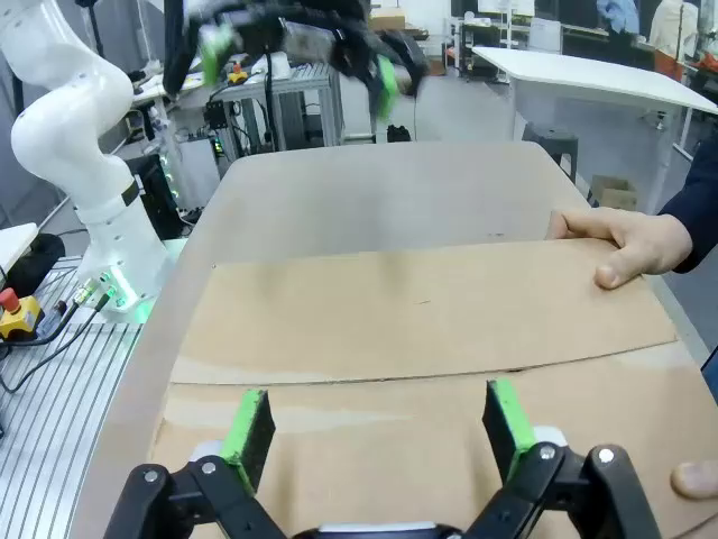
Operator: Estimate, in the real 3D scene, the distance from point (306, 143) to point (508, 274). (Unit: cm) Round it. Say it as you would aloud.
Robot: Two hundred seventeen centimetres.
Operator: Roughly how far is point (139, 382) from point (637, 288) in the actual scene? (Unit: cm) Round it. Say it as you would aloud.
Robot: Forty-five centimetres.
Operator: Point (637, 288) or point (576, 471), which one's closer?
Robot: Point (576, 471).
